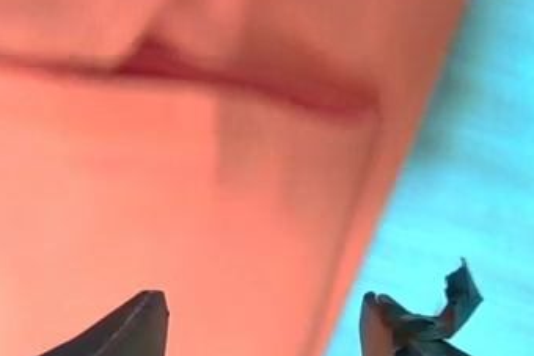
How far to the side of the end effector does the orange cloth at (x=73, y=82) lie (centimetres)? 4.9 cm to the left
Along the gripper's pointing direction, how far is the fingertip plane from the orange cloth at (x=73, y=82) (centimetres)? 4.8 cm
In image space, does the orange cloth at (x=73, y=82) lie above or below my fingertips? above
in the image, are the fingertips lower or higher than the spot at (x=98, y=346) higher
